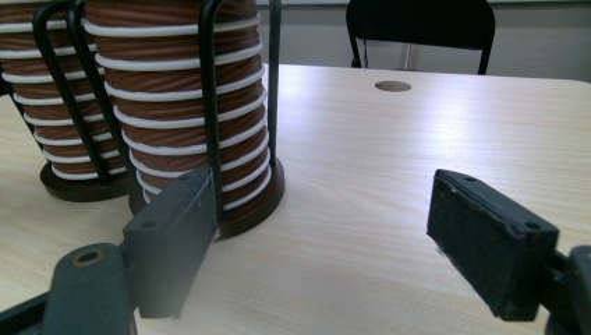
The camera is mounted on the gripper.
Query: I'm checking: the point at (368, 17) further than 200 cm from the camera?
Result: No.
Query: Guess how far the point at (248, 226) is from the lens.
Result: Close to 18.9 cm.
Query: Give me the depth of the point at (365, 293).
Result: Its depth is about 15.0 cm.
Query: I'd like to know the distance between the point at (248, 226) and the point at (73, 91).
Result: Around 14.0 cm, point to point.
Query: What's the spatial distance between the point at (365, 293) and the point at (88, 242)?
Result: Somewhere around 16.7 cm.
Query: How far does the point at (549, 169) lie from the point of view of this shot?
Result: About 23.6 cm.
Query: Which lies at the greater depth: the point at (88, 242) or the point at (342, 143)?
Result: The point at (342, 143) is the more distant one.
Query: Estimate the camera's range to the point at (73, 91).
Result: Roughly 18.9 cm from the viewpoint.
